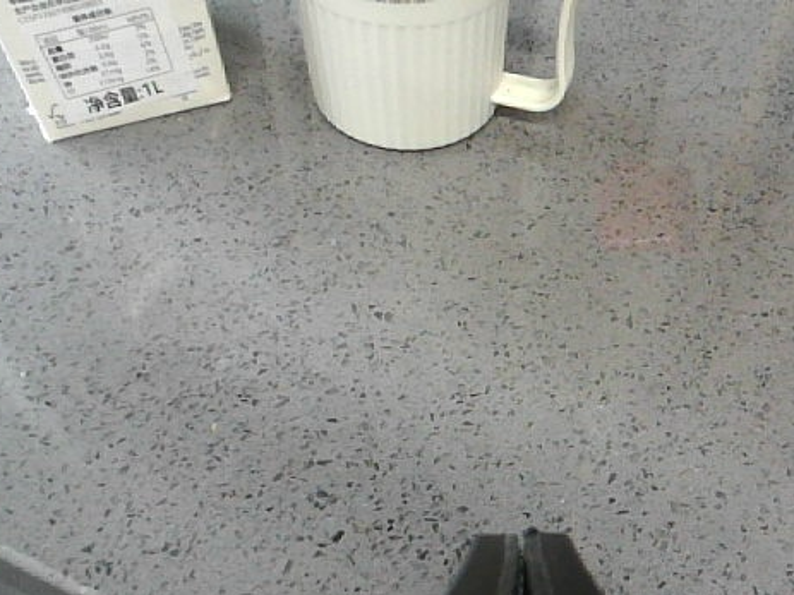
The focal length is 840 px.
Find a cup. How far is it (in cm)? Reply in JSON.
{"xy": [407, 72], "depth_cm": 29.9}
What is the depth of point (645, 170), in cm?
33.3
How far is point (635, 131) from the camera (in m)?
0.35
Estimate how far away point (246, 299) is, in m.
0.28
